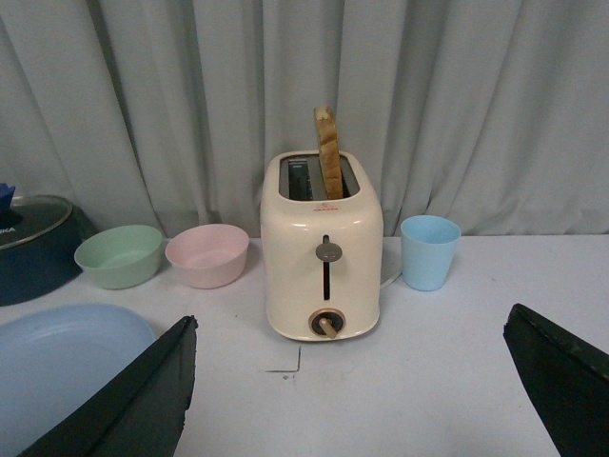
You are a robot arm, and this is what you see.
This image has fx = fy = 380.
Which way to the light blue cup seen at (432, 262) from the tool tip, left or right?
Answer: Right
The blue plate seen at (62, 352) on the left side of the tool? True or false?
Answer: True
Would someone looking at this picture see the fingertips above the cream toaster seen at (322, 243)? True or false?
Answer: False
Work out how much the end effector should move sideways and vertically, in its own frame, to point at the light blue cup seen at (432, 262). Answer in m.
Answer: Right by 0.152 m, down by 0.201 m
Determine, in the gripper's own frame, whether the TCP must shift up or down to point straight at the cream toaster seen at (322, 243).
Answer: Down
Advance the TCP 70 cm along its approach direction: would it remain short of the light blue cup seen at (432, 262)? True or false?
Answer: False
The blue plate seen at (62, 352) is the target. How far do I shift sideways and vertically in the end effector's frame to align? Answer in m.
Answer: Left by 0.276 m, down by 0.252 m
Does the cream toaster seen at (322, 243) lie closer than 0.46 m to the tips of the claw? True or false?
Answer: True
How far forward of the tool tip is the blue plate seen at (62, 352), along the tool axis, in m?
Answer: 0.215 m
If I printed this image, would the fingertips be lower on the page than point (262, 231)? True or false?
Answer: True
